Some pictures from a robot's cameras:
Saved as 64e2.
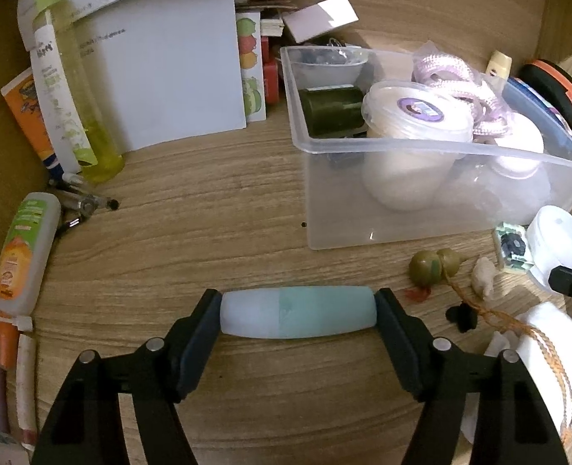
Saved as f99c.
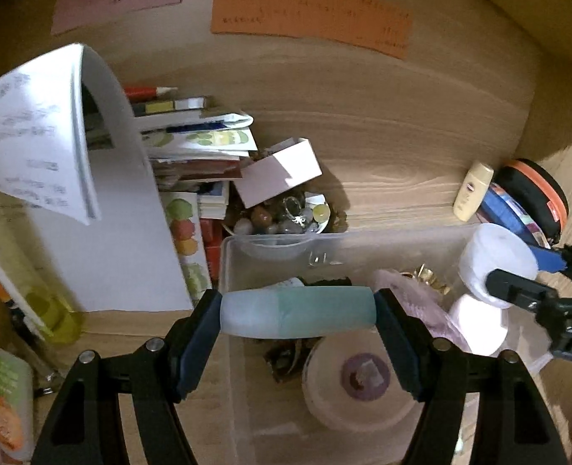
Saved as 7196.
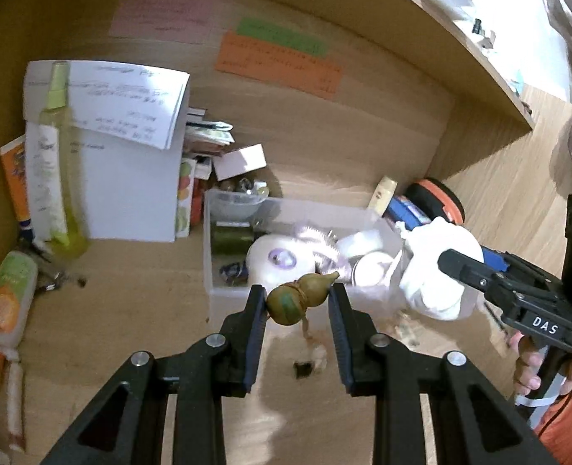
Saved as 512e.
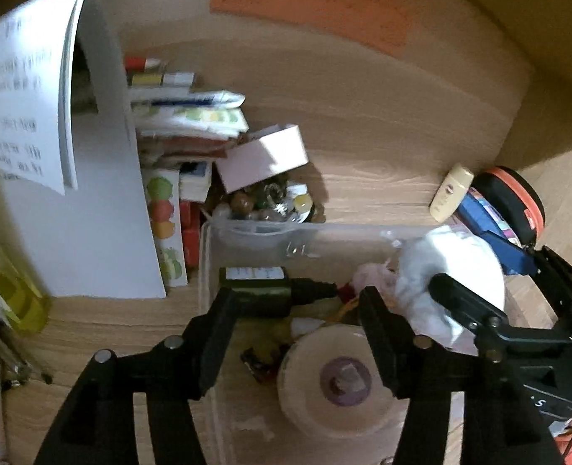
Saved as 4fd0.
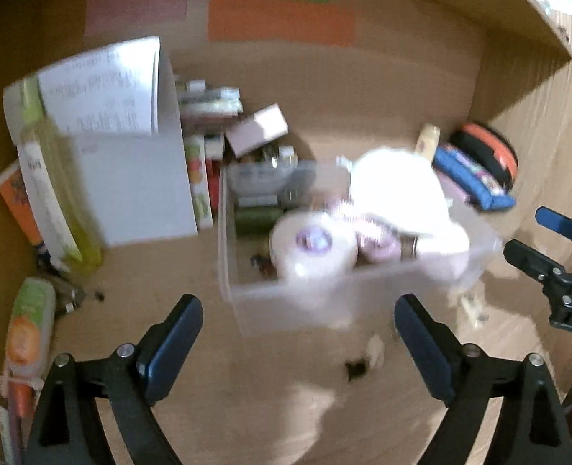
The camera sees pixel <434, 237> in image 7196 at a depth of 0.159 m.
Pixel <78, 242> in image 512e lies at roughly 0.137 m from the camera.
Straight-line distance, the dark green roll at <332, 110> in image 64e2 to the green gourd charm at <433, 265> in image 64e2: 0.143 m.
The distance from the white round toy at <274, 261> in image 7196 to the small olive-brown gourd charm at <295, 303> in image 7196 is 0.134 m.
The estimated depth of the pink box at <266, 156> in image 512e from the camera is 0.198 m.
